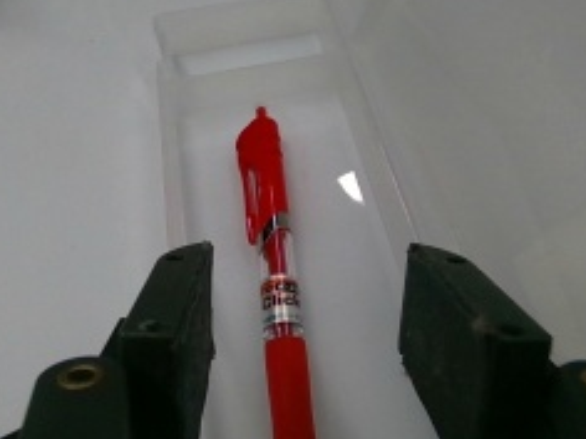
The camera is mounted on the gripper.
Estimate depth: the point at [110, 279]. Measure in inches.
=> 6.8 inches
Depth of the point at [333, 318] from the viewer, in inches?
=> 6.4 inches
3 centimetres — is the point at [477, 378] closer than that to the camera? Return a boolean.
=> false
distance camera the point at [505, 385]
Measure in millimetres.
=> 70 millimetres
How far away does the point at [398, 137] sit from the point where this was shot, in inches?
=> 8.1 inches
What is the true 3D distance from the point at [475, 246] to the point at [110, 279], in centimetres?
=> 11.3 centimetres
